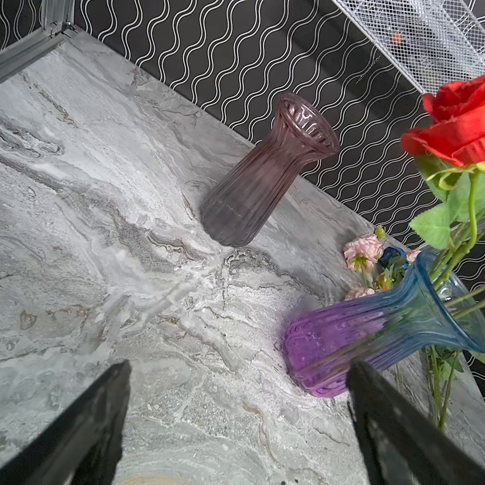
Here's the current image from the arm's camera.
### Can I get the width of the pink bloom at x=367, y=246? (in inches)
2.9 in.

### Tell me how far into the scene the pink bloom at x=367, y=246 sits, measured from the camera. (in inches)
24.9 in.

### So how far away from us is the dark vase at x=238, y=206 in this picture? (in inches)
15.4 in.

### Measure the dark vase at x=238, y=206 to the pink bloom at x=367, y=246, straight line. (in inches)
15.3 in.

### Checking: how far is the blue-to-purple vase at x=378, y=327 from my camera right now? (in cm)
29.6 cm.

